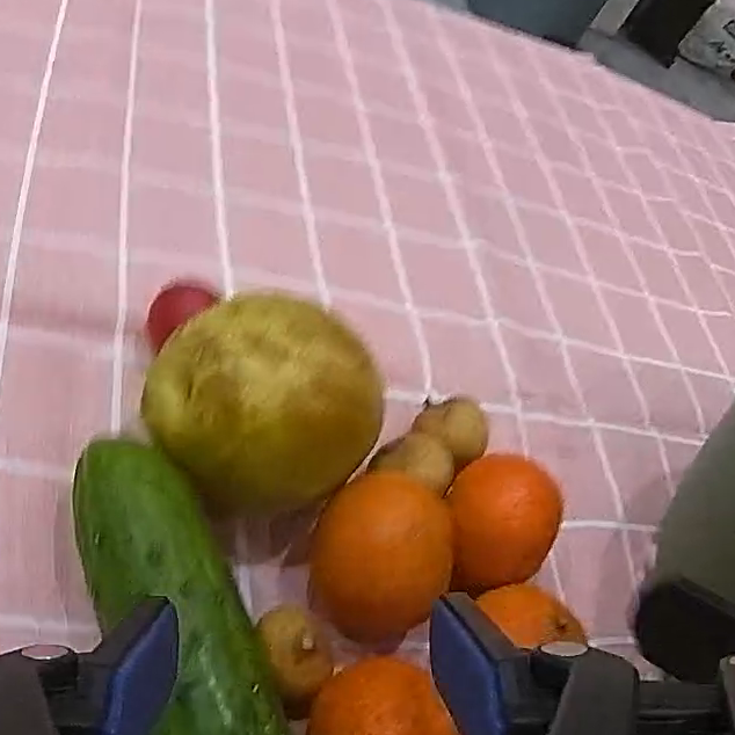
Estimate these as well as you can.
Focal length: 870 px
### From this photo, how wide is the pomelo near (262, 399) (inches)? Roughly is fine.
around 2 in

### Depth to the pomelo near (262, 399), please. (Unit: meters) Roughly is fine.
around 0.21 m

